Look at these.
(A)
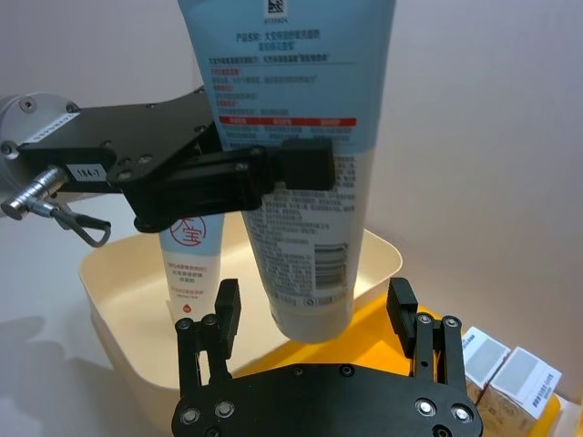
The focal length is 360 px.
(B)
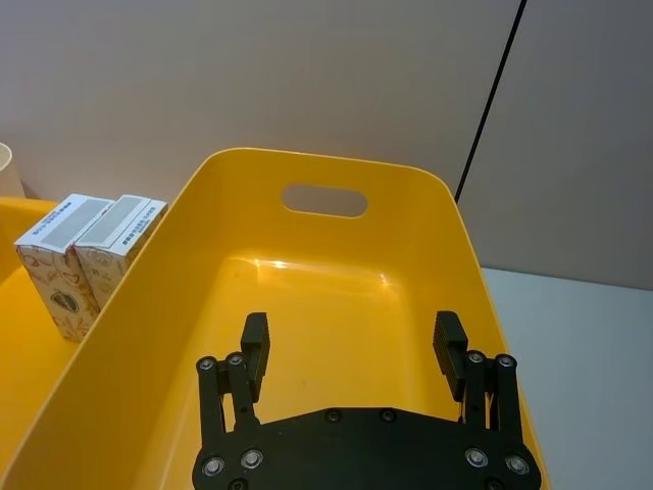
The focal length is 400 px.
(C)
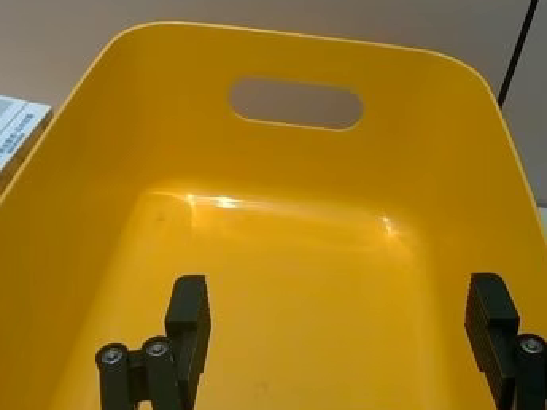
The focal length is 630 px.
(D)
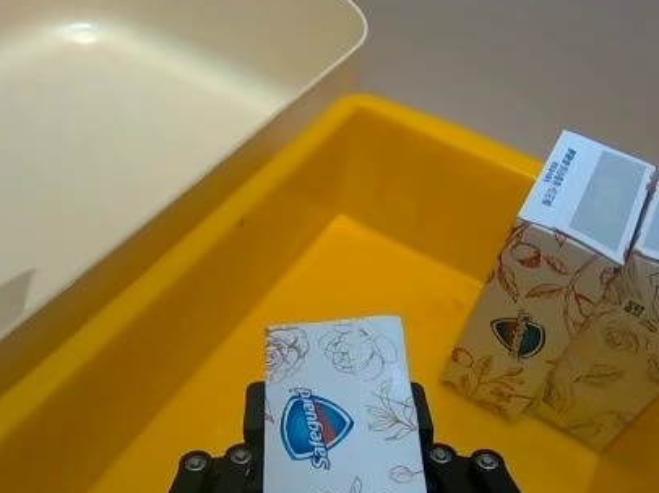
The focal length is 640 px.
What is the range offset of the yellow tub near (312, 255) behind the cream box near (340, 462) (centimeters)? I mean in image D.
~18.1 cm
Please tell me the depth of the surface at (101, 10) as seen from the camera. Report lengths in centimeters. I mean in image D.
~44.1 cm
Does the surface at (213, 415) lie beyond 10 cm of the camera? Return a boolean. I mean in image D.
True
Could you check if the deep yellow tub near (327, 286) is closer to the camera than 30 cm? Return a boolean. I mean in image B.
False
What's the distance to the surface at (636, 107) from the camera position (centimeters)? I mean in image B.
~31.9 cm
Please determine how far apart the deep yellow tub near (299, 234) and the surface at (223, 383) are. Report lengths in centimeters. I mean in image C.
~11.4 cm
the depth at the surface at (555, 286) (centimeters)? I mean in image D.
~21.3 cm
